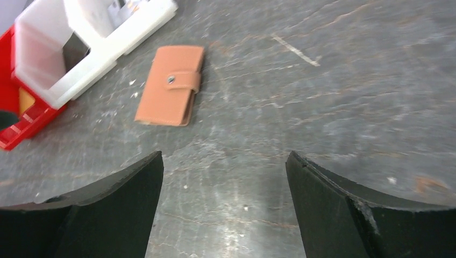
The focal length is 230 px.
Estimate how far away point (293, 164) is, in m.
0.134
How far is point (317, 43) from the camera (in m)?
0.240
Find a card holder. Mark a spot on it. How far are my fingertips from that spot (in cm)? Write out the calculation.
Where the fingertips would meet: at (224, 155), depth ~ 15.0 cm
Card holder: at (171, 88), depth ~ 27.2 cm
Ahead = object depth - fingertip depth = 27.2 - 15.0 = 12.2 cm
Right of the fingertips ~ -6.3 cm
Down from the fingertips ~ -6.5 cm
Distance = sqrt(ahead**2 + right**2 + down**2) = sqrt(12.2**2 + (-6.3)**2 + (-6.5)**2) = 15.2 cm
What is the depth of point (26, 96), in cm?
42.9
